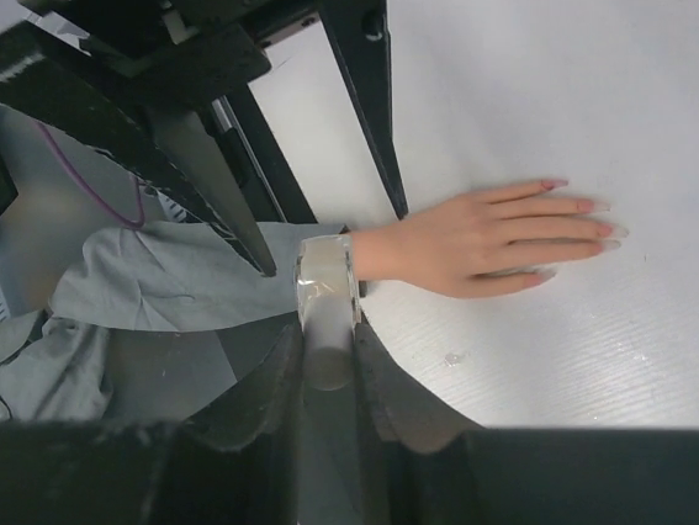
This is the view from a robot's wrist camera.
[request] Tell me the distance from the viewpoint to the small whitish bottle seen at (329, 286). Report lengths in meters.
[reply] 0.161 metres
[request] How long would a straight line from the small whitish bottle seen at (329, 286) to pixel (375, 451) be? Report lengths in meters.
[reply] 0.094 metres
[request] camera to pixel (328, 408) distance pls
Report lengths in meters.
[reply] 0.470 metres
[request] How far does the camera sit from pixel (184, 324)? Report lengths in meters.
[reply] 0.506 metres
[request] Depth of pixel (168, 403) from the viewer? Report lengths in meters.
[reply] 0.552 metres
[request] How far do you reckon pixel (168, 403) is from pixel (328, 408)? Report lengths in meters.
[reply] 0.210 metres
[request] Quick one: pixel (137, 19) or pixel (588, 138), which is farther out from the camera?
[reply] Pixel (588, 138)
[request] Range to pixel (597, 72)? Report lengths in meters.
[reply] 0.383 metres
